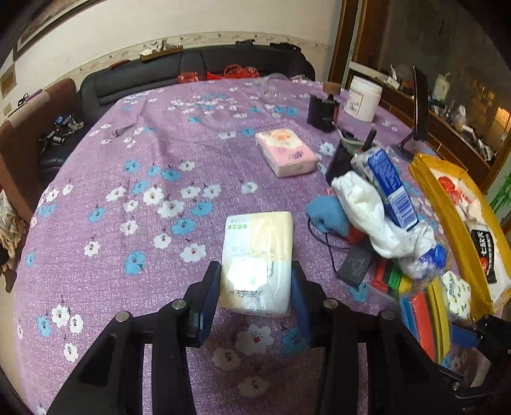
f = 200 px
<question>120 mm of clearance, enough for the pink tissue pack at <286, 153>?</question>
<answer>Yes.</answer>
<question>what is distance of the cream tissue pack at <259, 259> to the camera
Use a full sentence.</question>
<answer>The cream tissue pack at <259, 259> lies at roughly 115 mm from the camera.</answer>
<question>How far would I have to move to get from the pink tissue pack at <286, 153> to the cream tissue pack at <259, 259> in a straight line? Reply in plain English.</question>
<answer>Straight-line distance, the pink tissue pack at <286, 153> to the cream tissue pack at <259, 259>: 150 mm.</answer>
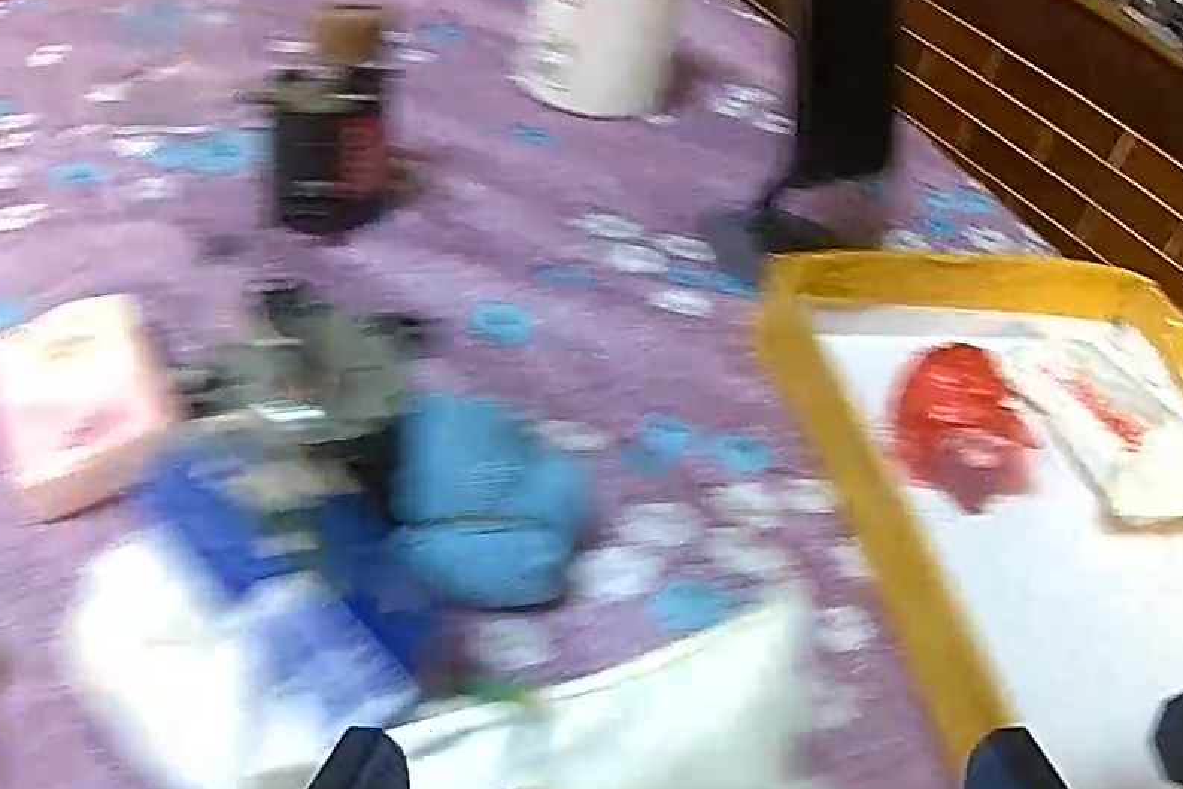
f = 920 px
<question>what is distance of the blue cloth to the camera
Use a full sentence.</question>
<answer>The blue cloth lies at roughly 247 mm from the camera.</answer>
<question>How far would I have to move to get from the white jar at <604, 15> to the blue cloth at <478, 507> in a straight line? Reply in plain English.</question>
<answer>Straight-line distance, the white jar to the blue cloth: 322 mm.</answer>
